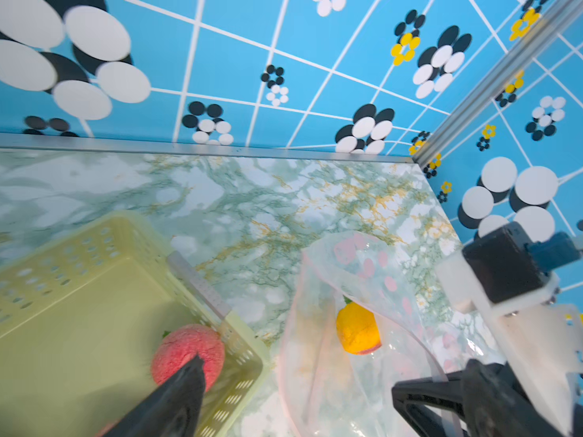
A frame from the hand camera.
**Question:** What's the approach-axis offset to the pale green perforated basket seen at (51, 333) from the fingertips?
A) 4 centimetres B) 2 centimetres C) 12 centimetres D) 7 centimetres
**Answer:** C

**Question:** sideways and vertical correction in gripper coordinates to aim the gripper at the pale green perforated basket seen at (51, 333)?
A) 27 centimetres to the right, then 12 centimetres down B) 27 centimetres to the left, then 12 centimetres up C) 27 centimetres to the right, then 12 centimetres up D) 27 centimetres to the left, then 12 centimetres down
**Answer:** D

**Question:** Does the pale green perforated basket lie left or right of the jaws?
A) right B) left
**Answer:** B

